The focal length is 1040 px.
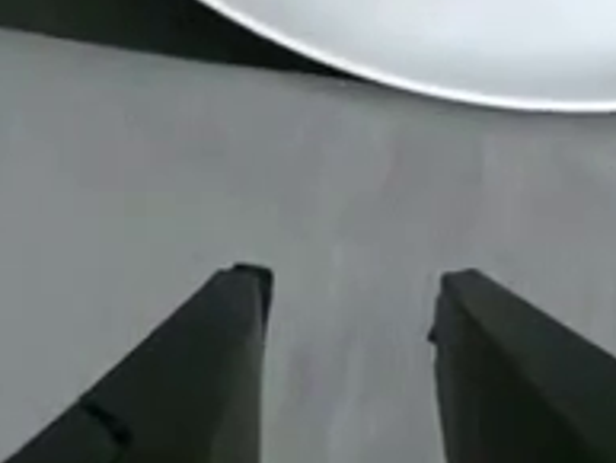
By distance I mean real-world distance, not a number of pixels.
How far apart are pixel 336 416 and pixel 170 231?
0.163 feet

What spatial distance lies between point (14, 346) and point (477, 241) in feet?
0.315

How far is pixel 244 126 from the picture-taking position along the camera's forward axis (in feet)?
0.714

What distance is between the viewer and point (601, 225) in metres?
0.220

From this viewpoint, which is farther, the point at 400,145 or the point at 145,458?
the point at 400,145

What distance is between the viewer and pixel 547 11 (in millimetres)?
225

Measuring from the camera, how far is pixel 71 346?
205mm

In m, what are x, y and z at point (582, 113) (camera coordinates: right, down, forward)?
(0.056, -0.024, 0.212)

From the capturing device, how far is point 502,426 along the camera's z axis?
3.29 inches

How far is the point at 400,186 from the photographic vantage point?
21.8 centimetres

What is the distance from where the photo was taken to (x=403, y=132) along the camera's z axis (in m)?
0.220

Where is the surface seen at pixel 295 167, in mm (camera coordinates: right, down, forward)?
(-3, -14, 217)

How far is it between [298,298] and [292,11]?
0.060 m

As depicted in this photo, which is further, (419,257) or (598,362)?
(419,257)

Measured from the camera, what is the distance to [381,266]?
0.704ft

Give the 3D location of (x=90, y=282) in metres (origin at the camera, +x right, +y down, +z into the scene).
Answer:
(-0.044, 0.010, 0.209)

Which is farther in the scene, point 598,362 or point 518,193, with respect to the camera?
point 518,193

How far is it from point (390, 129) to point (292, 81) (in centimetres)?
2.3

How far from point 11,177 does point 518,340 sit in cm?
15.0

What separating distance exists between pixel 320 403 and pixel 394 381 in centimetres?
1.5

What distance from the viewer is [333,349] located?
0.689ft
